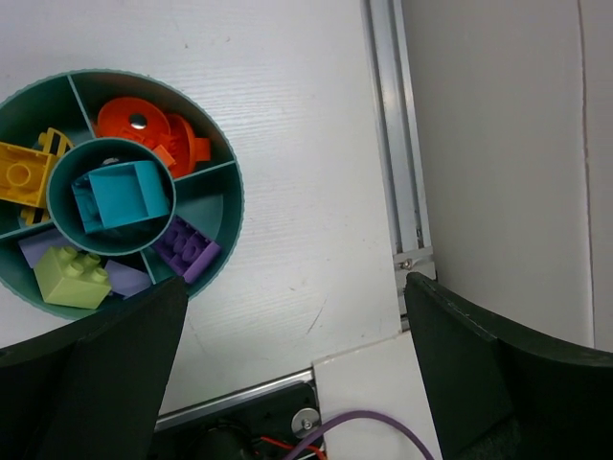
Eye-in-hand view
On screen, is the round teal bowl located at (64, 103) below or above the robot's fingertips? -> above
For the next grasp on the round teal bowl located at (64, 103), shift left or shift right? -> left
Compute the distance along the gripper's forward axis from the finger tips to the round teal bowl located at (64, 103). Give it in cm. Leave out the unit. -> 13.2
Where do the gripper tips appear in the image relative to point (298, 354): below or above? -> above
